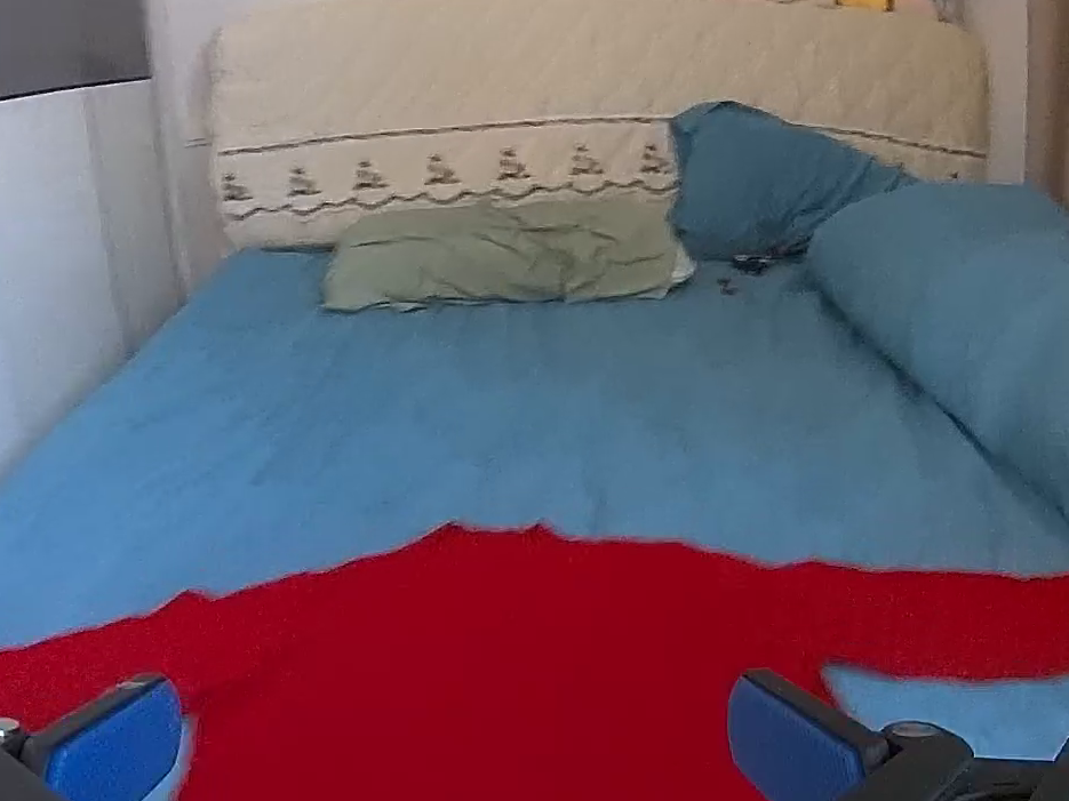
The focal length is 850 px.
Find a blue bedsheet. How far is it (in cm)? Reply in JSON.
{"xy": [276, 433], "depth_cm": 102.1}
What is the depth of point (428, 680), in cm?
61.0
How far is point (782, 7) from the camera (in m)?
1.593
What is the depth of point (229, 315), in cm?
144.3
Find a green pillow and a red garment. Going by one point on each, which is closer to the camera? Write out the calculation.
Green pillow: at (549, 248), depth ≈ 146.1 cm
Red garment: at (465, 722), depth ≈ 56.8 cm
Comparison: 56.8 < 146.1
Closer to the camera: red garment
